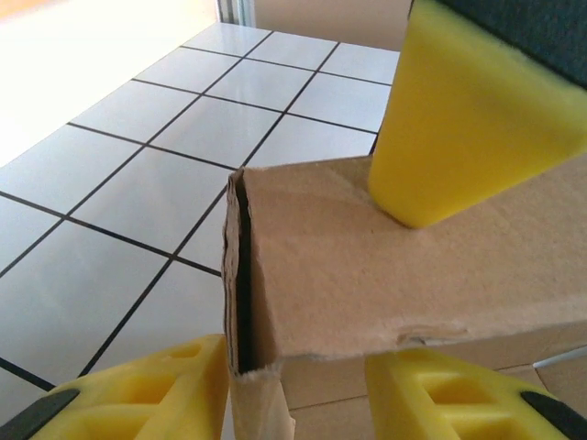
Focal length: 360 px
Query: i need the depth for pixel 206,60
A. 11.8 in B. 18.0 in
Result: B
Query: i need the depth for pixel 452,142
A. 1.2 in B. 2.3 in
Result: B
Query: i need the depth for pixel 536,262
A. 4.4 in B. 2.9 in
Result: B
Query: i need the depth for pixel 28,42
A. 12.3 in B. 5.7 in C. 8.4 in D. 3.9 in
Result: A
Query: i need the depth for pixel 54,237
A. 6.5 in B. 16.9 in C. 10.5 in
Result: C
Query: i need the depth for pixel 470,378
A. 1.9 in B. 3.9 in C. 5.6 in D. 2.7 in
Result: D
